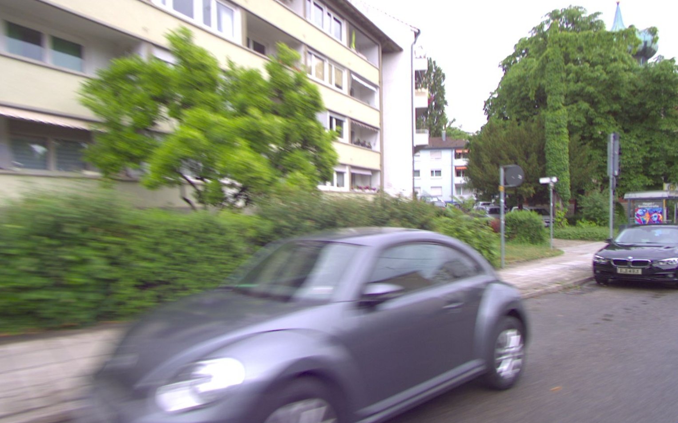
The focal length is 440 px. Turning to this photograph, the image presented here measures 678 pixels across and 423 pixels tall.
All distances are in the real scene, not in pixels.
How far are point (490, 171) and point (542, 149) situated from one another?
10.7ft

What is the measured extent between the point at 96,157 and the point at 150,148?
1347 mm

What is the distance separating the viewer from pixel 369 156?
2883 centimetres

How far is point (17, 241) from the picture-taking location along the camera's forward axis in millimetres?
5128

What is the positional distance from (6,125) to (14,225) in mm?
8732

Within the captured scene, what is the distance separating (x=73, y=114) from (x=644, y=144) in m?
32.3

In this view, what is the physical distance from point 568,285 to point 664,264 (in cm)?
192

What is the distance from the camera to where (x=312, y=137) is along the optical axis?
10.9 m

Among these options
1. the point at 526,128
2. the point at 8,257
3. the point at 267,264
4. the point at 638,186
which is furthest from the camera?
the point at 638,186

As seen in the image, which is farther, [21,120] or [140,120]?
[21,120]

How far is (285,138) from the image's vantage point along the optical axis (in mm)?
12070

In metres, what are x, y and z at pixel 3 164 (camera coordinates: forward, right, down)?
(10.35, -8.17, -1.11)

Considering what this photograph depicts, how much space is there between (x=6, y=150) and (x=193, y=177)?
592cm

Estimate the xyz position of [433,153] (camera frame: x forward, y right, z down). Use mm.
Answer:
(72214, 15061, -8969)

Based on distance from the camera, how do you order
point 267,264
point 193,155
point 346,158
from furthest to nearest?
point 346,158, point 193,155, point 267,264

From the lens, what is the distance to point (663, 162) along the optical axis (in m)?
29.9

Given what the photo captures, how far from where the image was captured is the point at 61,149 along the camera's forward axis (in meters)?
13.1

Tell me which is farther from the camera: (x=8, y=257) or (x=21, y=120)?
(x=21, y=120)

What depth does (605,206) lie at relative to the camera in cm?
2621

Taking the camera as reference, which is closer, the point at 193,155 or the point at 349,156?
the point at 193,155

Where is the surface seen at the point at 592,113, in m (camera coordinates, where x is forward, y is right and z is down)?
(30.76, 16.90, -6.31)

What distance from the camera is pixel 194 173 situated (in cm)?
950

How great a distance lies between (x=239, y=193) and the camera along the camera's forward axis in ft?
42.7
